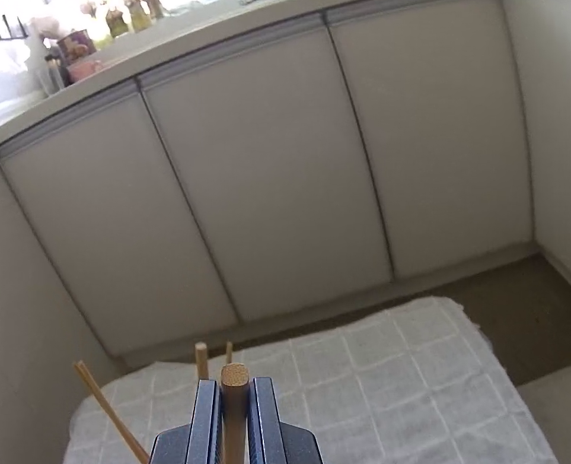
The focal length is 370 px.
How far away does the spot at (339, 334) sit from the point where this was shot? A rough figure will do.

It's roughly 0.56 meters from the lens.

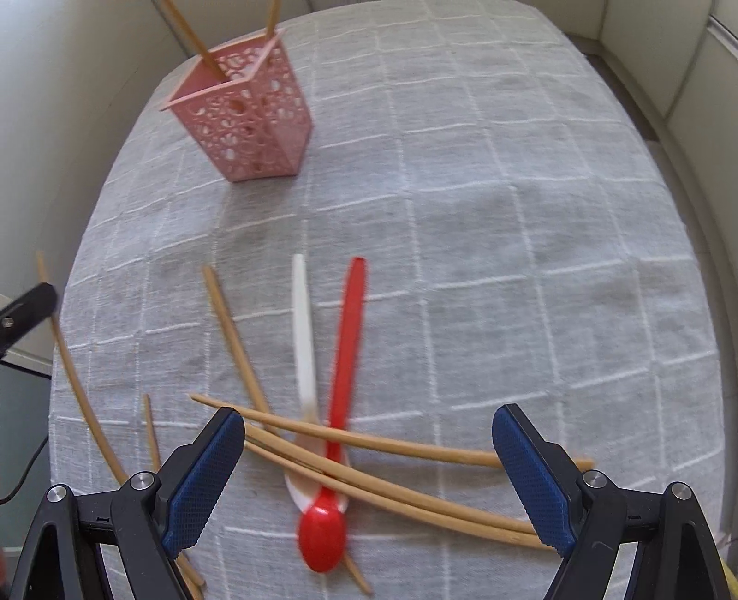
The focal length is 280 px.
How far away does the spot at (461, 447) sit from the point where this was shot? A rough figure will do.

It's roughly 0.15 meters from the lens.

